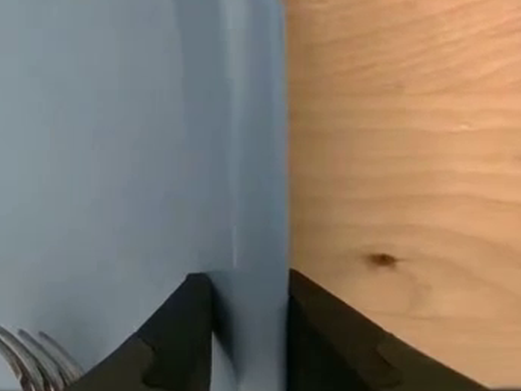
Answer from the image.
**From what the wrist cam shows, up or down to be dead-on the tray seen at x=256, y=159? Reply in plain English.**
Up, toward the tray seen at x=256, y=159.

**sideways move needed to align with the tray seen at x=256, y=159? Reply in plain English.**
My estimate is 0.1 inches right.

